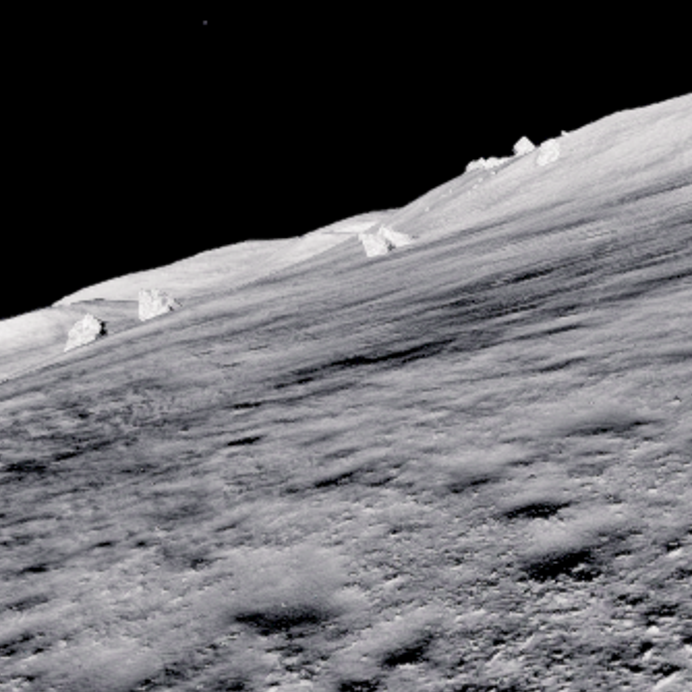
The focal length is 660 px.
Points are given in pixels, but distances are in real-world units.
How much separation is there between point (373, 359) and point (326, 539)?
9.81 metres

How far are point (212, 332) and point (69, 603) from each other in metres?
36.0

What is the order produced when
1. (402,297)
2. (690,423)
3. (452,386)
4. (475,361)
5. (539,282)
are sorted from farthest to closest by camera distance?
(402,297) > (539,282) > (475,361) > (452,386) > (690,423)

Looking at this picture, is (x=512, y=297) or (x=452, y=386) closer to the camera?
(x=452, y=386)

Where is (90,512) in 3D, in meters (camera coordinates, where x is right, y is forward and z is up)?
(-3.92, 11.18, -2.54)

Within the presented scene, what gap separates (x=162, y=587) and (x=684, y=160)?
64.7 metres

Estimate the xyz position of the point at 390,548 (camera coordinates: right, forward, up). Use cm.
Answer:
(46, 652, -189)

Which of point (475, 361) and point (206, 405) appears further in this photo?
point (206, 405)

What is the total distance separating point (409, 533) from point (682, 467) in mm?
2684

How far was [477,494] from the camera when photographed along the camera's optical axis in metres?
7.01

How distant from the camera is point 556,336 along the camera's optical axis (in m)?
12.9

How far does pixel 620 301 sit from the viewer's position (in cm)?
1419

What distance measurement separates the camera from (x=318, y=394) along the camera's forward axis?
48.2ft

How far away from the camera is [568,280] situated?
19534mm

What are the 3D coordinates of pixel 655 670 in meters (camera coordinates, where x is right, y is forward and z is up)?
(1.81, 3.87, -1.87)

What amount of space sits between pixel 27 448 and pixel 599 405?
16355 millimetres

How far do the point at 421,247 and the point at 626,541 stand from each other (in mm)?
60635

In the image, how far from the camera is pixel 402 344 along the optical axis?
17577 millimetres

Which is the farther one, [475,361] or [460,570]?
[475,361]

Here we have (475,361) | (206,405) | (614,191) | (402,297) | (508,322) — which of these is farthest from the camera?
(614,191)

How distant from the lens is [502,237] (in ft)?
155

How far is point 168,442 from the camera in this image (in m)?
14.6

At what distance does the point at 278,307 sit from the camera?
1854 inches
